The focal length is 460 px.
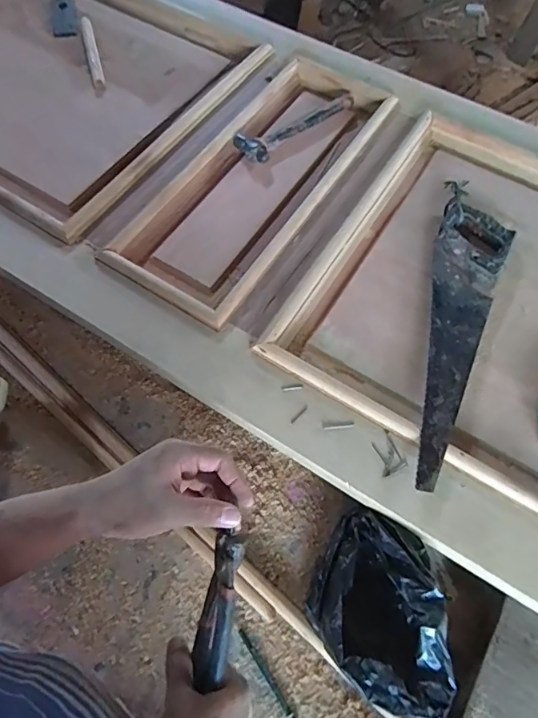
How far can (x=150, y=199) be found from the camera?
2.447ft

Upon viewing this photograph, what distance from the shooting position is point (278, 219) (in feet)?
2.445

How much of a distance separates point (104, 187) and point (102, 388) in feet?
1.052

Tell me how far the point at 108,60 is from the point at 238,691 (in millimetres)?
1067

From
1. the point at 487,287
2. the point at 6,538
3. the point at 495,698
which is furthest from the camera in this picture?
the point at 487,287

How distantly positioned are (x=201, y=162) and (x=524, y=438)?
0.658 metres

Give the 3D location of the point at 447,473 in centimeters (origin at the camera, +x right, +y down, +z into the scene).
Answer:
(21.8, 14.0, 56.6)

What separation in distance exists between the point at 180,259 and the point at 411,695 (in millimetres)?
623

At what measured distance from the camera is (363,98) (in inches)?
35.34

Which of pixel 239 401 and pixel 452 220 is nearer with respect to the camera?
pixel 239 401

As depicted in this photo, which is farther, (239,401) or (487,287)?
(487,287)

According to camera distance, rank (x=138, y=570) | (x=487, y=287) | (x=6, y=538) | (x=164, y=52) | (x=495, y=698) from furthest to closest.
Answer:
(x=164, y=52) > (x=487, y=287) > (x=138, y=570) > (x=495, y=698) > (x=6, y=538)

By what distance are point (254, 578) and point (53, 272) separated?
517 millimetres

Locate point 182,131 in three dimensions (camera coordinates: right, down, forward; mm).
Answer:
(-153, -405, 821)

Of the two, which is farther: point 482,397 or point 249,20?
point 249,20

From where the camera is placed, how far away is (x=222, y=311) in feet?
2.129

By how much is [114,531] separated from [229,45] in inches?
40.44

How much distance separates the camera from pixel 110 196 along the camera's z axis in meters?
0.739

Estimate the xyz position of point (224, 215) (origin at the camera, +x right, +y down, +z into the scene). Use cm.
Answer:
(-7.2, -23.4, 75.4)

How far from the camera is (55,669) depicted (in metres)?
0.399

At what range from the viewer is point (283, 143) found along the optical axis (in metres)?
0.822

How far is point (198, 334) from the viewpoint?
0.640m

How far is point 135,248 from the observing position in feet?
2.329
